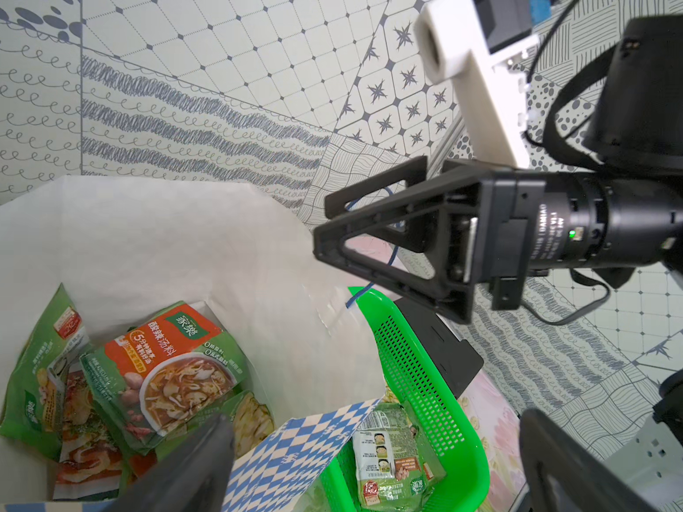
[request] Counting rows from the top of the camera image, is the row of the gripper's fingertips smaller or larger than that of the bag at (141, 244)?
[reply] larger
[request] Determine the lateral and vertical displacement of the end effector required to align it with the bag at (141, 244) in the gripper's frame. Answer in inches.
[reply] 9.5 inches to the left; 1.5 inches down
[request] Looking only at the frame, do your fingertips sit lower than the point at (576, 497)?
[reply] no
